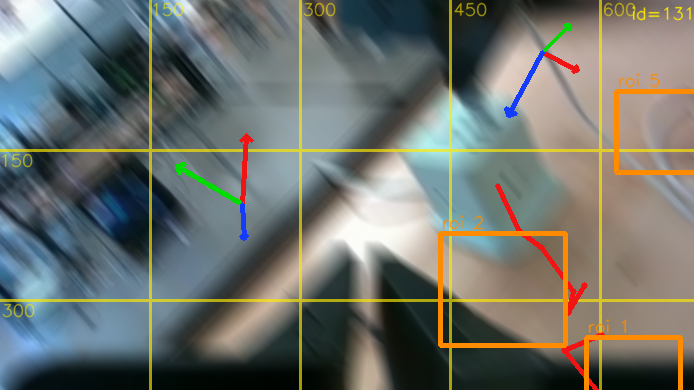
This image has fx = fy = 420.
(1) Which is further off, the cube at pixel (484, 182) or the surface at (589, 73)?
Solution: surface at (589, 73)
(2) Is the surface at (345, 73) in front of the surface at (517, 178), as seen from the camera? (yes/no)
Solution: no
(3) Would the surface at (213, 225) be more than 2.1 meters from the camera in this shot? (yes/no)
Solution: yes
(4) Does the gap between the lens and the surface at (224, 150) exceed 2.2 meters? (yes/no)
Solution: yes
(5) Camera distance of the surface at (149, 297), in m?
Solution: 2.48
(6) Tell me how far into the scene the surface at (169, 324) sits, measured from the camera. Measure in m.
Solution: 2.16
